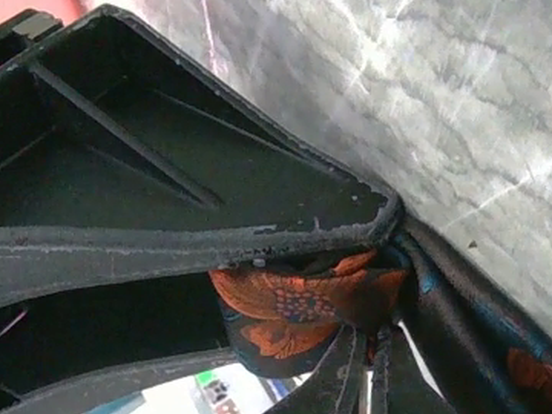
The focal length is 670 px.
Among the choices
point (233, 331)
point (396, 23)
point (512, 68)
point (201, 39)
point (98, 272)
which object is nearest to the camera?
point (512, 68)

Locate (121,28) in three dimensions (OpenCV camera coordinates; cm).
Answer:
(-3.3, -3.9, 16.0)

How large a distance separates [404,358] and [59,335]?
9.7cm

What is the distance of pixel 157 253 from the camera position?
0.134 meters

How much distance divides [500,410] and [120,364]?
0.309 feet

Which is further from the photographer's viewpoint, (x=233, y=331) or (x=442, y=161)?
(x=233, y=331)

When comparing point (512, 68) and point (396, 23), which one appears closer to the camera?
point (512, 68)

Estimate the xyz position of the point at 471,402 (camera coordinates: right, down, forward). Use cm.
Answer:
(3.9, 3.9, 12.6)

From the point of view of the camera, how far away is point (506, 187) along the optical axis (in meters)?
0.102

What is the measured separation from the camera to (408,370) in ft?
0.352

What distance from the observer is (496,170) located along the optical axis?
0.337 feet

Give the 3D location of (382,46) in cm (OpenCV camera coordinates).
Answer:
(1.9, -2.8, 11.8)

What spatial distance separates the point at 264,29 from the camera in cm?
16.7

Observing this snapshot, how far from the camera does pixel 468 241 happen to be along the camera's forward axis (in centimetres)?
12.1

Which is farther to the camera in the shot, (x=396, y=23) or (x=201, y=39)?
(x=201, y=39)

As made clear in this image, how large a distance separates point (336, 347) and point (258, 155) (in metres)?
0.048

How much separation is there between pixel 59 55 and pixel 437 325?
98 millimetres

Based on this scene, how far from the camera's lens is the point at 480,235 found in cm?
11.5

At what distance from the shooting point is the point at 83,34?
0.515 ft

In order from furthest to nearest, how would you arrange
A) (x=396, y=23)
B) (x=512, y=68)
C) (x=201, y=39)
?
(x=201, y=39) > (x=396, y=23) > (x=512, y=68)

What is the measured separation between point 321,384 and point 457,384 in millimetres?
41

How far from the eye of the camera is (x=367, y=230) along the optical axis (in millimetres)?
135

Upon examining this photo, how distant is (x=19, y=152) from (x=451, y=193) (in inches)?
3.68
